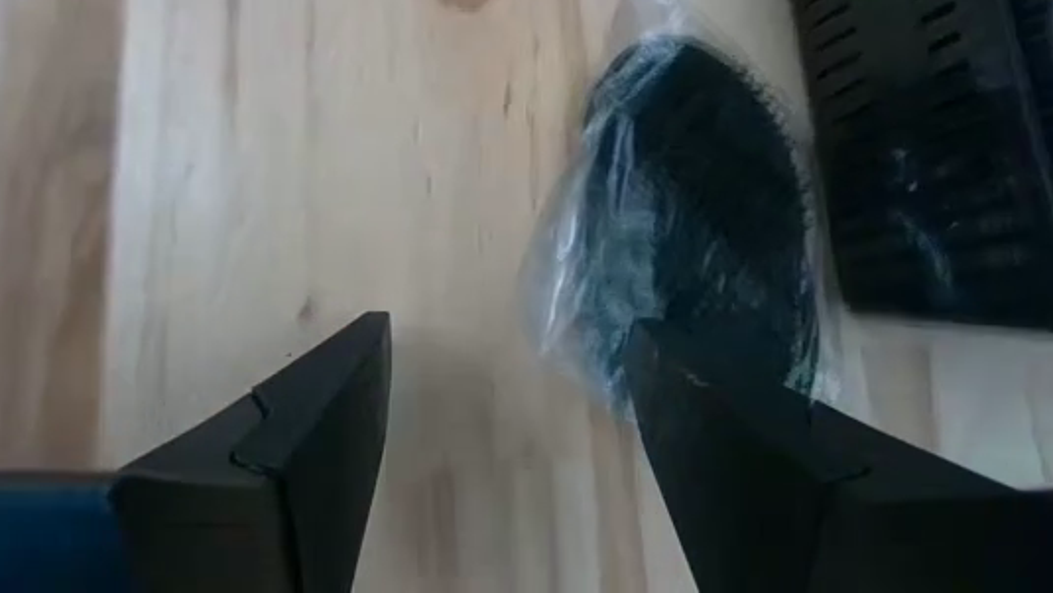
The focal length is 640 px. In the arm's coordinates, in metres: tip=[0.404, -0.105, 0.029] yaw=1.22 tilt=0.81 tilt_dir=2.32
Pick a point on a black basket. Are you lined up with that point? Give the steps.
Black basket: pixel (945, 160)
Spot straight below the gripper: (461, 371)
Error right in the picture ≈ 0.090 m
Error up in the picture ≈ 0.043 m
Picture right, in the arm's axes = (cos(yaw), sin(yaw)) = (cos(1.22), sin(1.22)) = (0.344, 0.939)
Picture up, in the arm's axes = (-sin(yaw), cos(yaw)) = (-0.939, 0.344)
Move = error right × picture right + error up × picture up = 0.090 × (0.344, 0.939) + 0.043 × (-0.939, 0.344) = (-0.009, 0.099) m
Target = tip + move = (0.404, -0.105) + (-0.009, 0.099) = (0.395, -0.006) m
Length of the move = √((-0.009)² + 0.099²) = 0.099 m
Lined up (within 0.02 m)? 0.099 ≥ 0.02, so no
